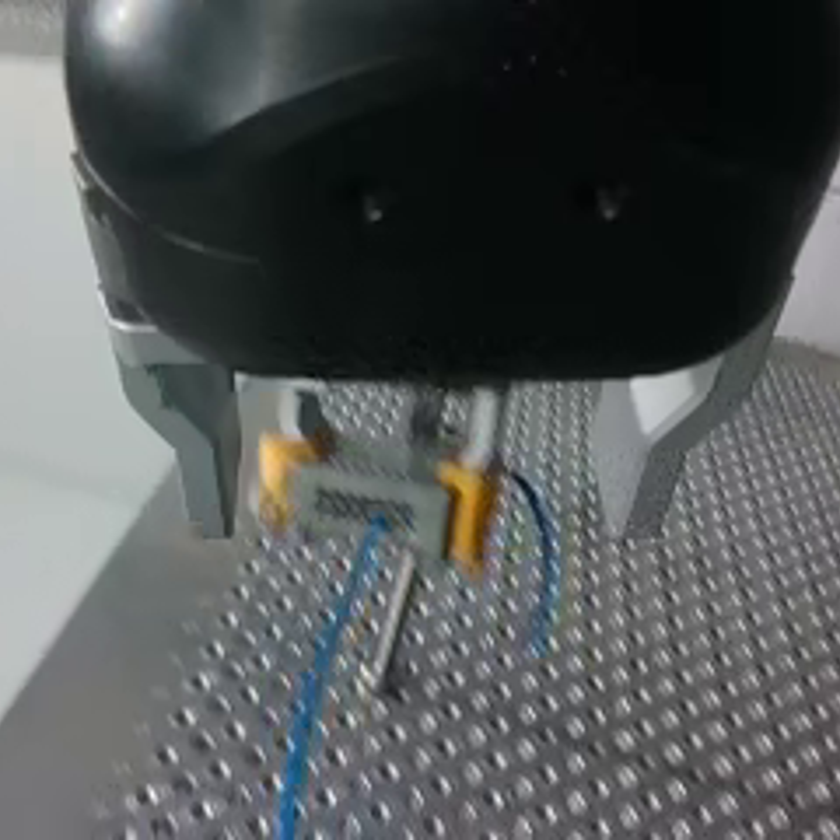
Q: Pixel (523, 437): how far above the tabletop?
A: around 0 mm
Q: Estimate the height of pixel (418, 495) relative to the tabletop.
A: around 154 mm
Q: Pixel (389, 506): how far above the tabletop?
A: around 149 mm
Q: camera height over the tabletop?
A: around 301 mm
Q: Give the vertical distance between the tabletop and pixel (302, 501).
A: around 143 mm
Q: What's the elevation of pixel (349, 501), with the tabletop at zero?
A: around 147 mm
